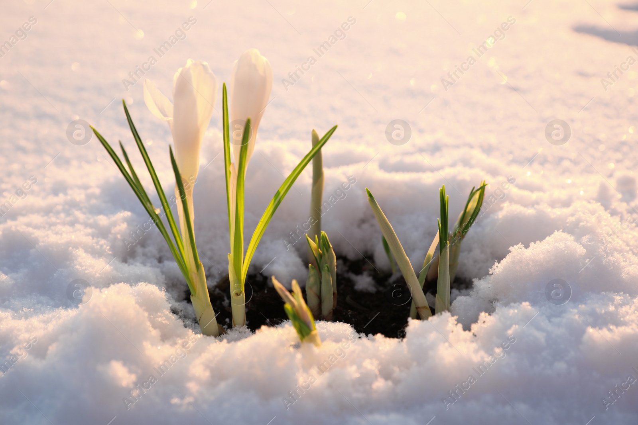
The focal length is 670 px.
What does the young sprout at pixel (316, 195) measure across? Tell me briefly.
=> Around 0.5cm, I'd say.
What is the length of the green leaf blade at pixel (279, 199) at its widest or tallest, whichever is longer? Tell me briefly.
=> Roughly 6.6cm at its longest.
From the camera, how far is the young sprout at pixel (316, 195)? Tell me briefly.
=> It's 28.9cm away.
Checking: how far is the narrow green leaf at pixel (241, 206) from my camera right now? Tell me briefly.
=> Somewhere near 24.0cm.
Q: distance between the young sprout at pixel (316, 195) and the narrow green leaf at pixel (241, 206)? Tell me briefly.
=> Best guess: 5.6cm.
